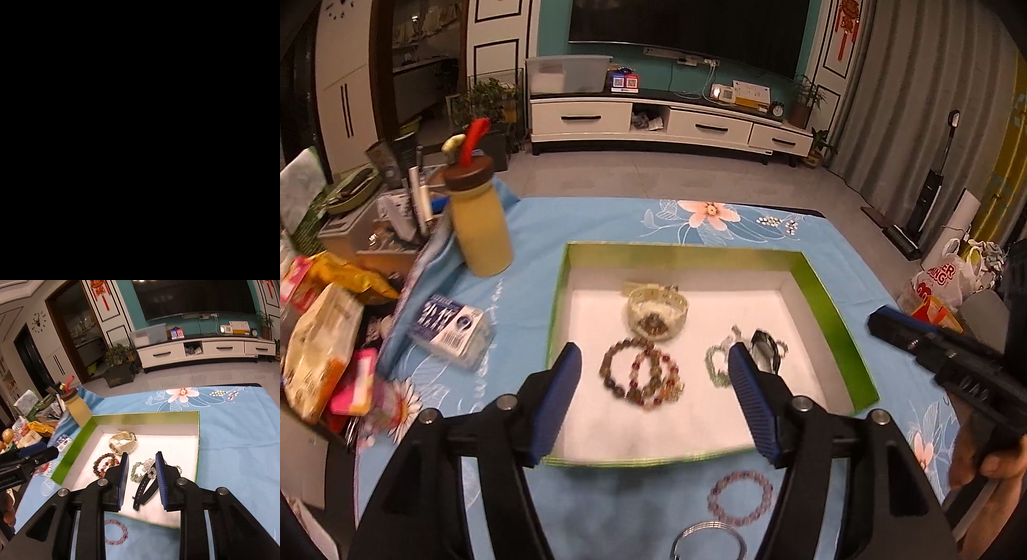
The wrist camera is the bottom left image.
Operator: What is the distance between the black watch located at (x=145, y=489) and the brown lid located at (x=70, y=394), measured point to point? Tell me briefly.
Robot: Estimated: 35.8 cm.
Operator: What distance separates the white floor located at (x=222, y=374) from the spot at (x=246, y=498)? Tell me briefly.
Robot: My estimate is 153.1 cm.
Operator: What is the depth value of the brown lid located at (x=70, y=394)? Tell me briefly.
Robot: Depth: 39.4 cm.
